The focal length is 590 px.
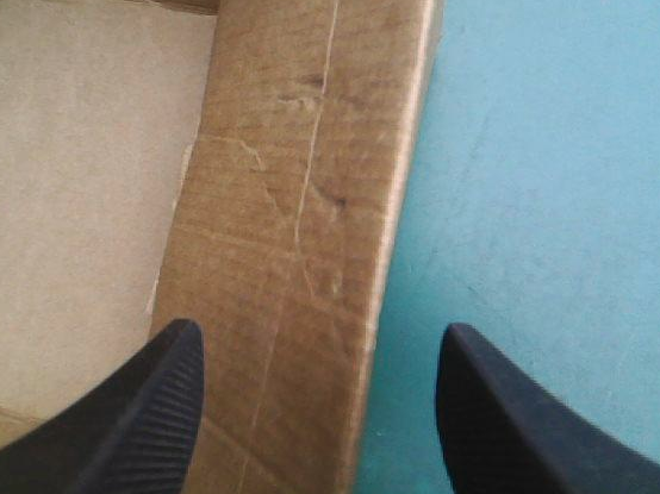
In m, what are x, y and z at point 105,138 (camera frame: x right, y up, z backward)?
(-0.092, 0.044, -0.237)

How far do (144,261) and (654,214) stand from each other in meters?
0.193

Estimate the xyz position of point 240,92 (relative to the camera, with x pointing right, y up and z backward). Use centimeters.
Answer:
(-2.8, 4.8, -17.8)

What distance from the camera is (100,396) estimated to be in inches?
3.46

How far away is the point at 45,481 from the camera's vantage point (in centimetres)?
6.6

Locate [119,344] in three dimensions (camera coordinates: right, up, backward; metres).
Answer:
(-0.082, -0.038, -0.232)

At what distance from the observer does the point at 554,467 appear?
74mm

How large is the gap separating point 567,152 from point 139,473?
0.192 meters

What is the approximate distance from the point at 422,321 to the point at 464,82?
0.094 meters

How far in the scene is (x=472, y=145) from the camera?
226 mm

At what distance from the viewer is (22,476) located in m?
0.067

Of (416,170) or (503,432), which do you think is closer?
(503,432)

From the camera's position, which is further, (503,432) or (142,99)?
(142,99)

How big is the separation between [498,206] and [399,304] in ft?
0.172

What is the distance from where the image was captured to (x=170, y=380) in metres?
0.099

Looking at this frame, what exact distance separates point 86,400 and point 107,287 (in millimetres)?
155

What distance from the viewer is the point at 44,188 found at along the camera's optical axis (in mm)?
238

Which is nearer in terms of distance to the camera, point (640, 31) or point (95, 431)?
point (95, 431)

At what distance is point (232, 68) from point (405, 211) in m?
0.086

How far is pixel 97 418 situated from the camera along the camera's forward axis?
0.269ft

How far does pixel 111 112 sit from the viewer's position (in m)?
0.237
